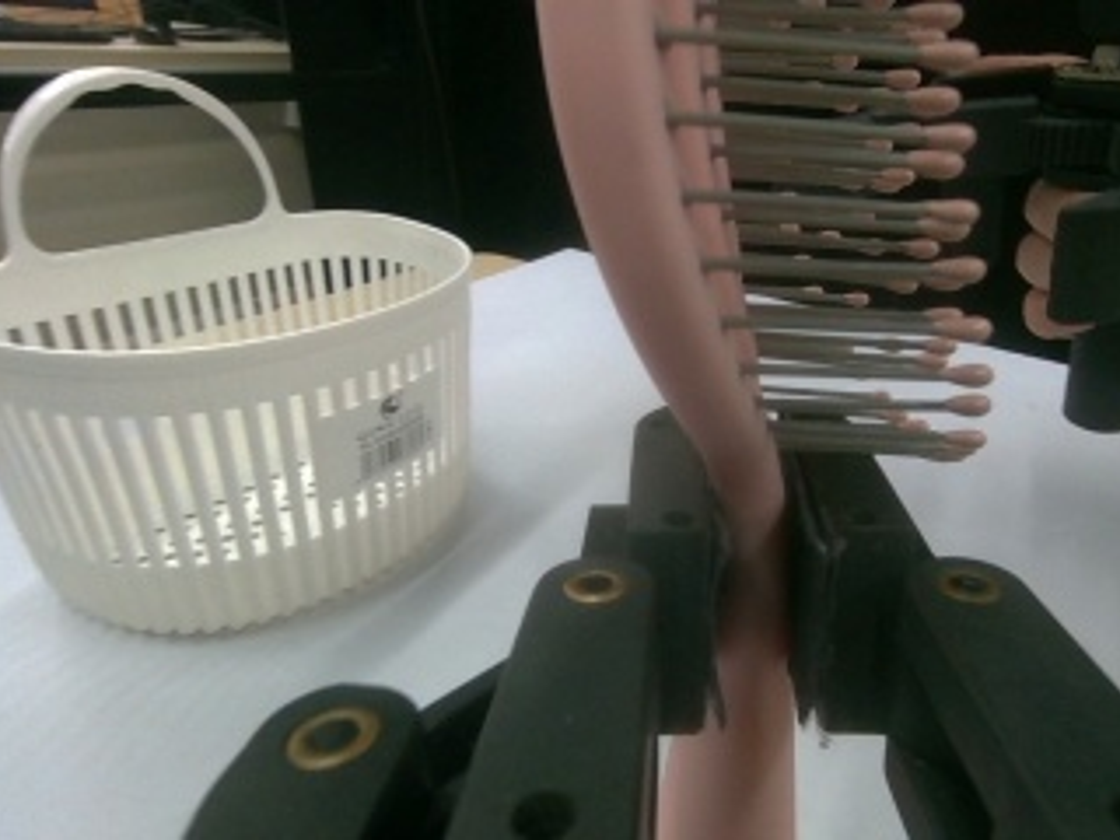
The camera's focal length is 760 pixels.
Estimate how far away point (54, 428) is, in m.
0.195
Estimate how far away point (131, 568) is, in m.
0.220
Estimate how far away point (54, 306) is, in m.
0.243
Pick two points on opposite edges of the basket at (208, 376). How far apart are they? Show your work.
Physical size: about 16.0 cm
Edge pixels: (70, 599), (294, 215)
Apparent size = sqrt((294 - 70)^2 + (599 - 215)^2) = 445 px
